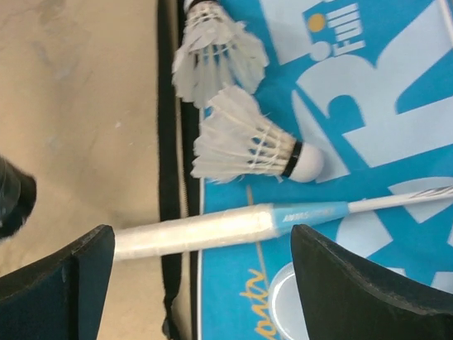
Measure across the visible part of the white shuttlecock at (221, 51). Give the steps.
Actual size ≈ 5.9 cm
Edges: (181, 44), (267, 60)
Size in pixels = √((267 − 181)² + (60 − 44)²) = 87 px
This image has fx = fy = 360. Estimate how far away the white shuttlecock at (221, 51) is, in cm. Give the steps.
Depth = focal length × actual size / size in pixels = 360 × 5.9 / 87 = 24.4 cm
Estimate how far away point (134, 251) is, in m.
0.28
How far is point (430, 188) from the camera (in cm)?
22.0
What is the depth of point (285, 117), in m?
0.26
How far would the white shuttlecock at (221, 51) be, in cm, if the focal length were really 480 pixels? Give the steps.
Depth = focal length × actual size / size in pixels = 480 × 5.9 / 87 = 32.6 cm
